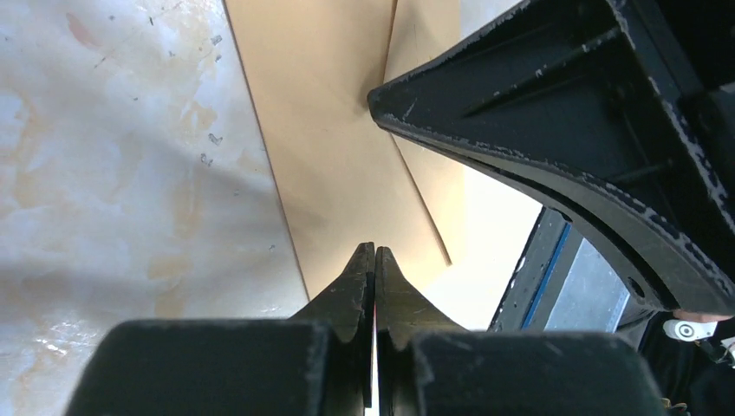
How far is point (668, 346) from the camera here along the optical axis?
925mm

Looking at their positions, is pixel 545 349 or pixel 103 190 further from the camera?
pixel 103 190

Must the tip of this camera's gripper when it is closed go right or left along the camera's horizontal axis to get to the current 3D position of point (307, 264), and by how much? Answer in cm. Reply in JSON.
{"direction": "left", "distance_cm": 2.7}

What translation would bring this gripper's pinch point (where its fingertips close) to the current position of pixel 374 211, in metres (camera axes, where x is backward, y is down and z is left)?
(-0.023, -0.018, 0.000)

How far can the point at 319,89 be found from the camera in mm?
135

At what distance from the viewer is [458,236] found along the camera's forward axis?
23.1cm

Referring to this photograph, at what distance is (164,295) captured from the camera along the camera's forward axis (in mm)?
117

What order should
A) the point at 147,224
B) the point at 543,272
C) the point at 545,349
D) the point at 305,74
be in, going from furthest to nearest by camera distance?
the point at 543,272, the point at 305,74, the point at 147,224, the point at 545,349

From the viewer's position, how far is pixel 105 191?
99mm

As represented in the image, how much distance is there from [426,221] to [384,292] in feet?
0.368

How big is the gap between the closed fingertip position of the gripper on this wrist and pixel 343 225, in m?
0.021

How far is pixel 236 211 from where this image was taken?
126 millimetres

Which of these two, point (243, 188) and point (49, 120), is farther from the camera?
point (243, 188)

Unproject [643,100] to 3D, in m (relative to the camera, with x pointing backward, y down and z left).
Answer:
(-0.099, -0.029, -0.072)

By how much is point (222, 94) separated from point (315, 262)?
7.5 cm

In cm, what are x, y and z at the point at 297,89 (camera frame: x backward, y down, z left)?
(-12.9, -4.1, 2.6)

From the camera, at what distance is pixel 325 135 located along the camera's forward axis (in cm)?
14.2

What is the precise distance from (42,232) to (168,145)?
3.7 centimetres

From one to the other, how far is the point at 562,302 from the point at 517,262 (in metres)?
0.152

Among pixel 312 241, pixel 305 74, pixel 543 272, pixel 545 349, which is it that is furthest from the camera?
pixel 543 272

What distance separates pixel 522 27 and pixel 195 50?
0.330 ft

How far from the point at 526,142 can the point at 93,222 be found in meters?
0.126

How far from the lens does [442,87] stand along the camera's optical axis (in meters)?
0.131

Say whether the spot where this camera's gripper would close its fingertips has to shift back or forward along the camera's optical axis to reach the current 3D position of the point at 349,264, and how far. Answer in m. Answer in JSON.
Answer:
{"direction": "back", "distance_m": 0.029}

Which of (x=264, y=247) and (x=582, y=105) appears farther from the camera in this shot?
(x=264, y=247)

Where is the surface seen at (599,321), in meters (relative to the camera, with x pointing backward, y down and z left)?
(-0.588, 0.179, -0.358)

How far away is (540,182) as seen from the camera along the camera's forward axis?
11.7 centimetres
